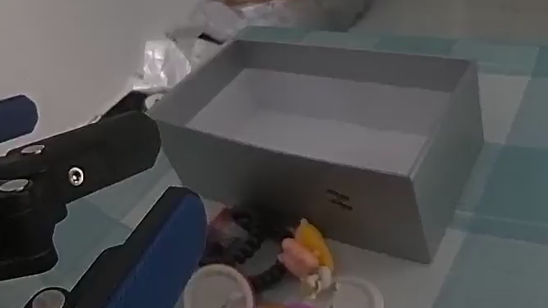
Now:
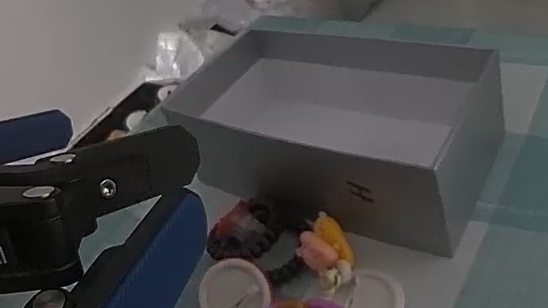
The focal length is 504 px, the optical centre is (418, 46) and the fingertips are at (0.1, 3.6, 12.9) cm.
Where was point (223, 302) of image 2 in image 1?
[207, 307]
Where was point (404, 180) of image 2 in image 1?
[382, 188]
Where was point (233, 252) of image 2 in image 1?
[216, 258]
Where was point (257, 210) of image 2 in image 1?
[241, 218]
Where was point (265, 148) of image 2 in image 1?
[248, 157]
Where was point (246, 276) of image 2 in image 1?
[229, 282]
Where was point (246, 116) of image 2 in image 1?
[231, 126]
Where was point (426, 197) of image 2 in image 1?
[403, 205]
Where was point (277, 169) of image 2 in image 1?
[260, 177]
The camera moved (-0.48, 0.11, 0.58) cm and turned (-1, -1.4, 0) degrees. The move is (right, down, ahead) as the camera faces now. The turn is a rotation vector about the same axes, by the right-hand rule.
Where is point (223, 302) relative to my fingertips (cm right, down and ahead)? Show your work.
In image 1: (207, 307)
Lens distortion: too large to triangulate
Estimated depth ~ 21.1 cm
Right of the camera ~ -9.6 cm
Down from the camera ~ 12.6 cm
Offset = (right, down, depth) - fingertips = (-9.6, 12.6, 21.1) - (0.1, 3.6, 12.9) = (-9.7, 9.0, 8.2) cm
Between the fingers? no
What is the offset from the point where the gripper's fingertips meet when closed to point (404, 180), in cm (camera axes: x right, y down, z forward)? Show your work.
In image 1: (382, 188)
Lens distortion: small
Corrected for the turn = (382, 188) rotated by (1, 1.4, 0) degrees = (395, 178)
Shift in x = 395 - 404 = -9 px, too small to triangulate
Estimated depth ~ 21.6 cm
Right of the camera ~ -0.6 cm
Down from the camera ~ 5.9 cm
Offset = (right, down, depth) - fingertips = (-0.6, 5.9, 21.6) - (0.1, 3.6, 12.9) = (-0.7, 2.3, 8.7) cm
Between the fingers? no
